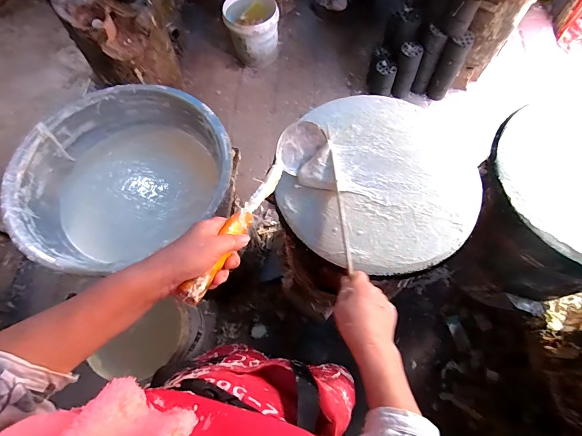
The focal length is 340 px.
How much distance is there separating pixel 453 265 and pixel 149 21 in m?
1.53

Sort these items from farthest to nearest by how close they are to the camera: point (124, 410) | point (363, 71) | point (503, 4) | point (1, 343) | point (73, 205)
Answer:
point (363, 71) > point (503, 4) > point (73, 205) > point (1, 343) > point (124, 410)

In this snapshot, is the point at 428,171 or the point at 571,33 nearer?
the point at 428,171

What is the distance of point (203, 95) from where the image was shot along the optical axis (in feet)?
6.36

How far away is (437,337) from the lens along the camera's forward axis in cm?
120.8

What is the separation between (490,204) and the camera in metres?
0.67

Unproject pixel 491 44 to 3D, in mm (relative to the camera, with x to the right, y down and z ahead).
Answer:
(921, -799, 1509)

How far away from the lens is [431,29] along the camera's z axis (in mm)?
1437

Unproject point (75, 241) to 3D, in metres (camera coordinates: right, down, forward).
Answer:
(-0.530, 0.059, 0.887)

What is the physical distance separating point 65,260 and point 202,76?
1.47 metres

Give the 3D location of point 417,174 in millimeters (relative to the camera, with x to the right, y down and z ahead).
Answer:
(231, -78, 607)

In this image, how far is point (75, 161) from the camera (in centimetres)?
97.3

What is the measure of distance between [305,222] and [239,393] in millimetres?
282

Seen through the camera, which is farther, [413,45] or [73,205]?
[413,45]

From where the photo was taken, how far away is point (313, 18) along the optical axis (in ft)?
6.98

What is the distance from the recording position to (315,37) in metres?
2.19

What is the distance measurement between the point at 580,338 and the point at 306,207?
0.72 meters

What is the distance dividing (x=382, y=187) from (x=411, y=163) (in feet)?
0.26

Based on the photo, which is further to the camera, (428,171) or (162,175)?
(162,175)

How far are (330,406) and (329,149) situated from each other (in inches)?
15.94

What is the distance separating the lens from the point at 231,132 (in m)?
1.71

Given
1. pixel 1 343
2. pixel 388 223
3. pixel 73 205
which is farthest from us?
pixel 73 205

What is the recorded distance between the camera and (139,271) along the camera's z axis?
0.35m
